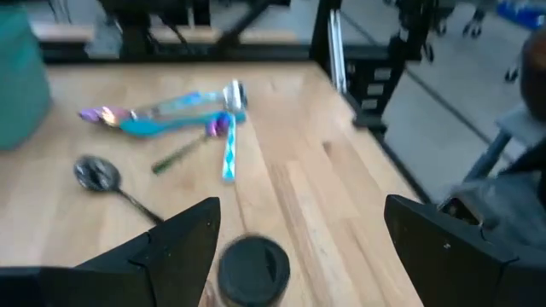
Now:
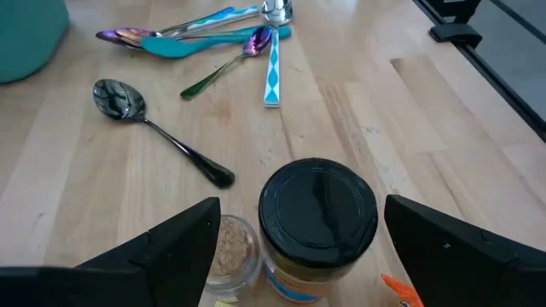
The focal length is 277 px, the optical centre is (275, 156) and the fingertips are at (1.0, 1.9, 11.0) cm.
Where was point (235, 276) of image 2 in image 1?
out of view
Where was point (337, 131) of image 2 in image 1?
[279, 201]
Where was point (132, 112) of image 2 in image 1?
[110, 185]
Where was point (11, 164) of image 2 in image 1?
out of view
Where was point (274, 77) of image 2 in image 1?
[230, 156]
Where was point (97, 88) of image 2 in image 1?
[81, 166]
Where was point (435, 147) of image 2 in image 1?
[351, 214]
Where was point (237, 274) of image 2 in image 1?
out of view
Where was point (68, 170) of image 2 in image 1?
[46, 237]
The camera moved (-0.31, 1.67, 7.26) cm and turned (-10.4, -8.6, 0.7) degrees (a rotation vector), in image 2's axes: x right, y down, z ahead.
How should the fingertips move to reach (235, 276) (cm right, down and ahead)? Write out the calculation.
In image 1: out of view, so can't triangulate
Estimated depth ≈ 13.5 cm
Right of the camera = (x − centre x) × depth ÷ focal length = (235 − 275) × 13.5 ÷ 277 = -1.9 cm
Down from the camera = (y − centre y) × depth ÷ focal length = (276 − 156) × 13.5 ÷ 277 = 5.8 cm
From the fingertips = (right, down, depth) − fingertips = (-1.9, 5.8, 13.5) − (1.0, 1.9, 11.0) = (-2.9, 3.9, 2.5) cm
Between the fingers? no
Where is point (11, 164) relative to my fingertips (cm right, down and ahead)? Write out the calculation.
In image 1: out of view, so can't triangulate
Estimated depth ≈ 23.4 cm
Right of the camera ≈ -22.6 cm
Down from the camera ≈ 0.7 cm
From the fingertips = (right, down, depth) − fingertips = (-22.6, 0.7, 23.4) − (1.0, 1.9, 11.0) = (-23.6, -1.2, 12.4) cm
Between the fingers? no
